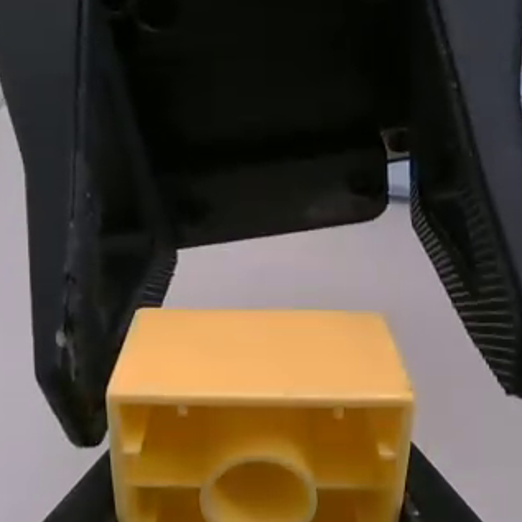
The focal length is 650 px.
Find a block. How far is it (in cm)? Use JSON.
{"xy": [262, 405], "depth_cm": 6.7}
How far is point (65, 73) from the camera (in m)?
0.099
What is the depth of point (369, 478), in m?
0.072
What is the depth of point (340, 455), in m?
0.071
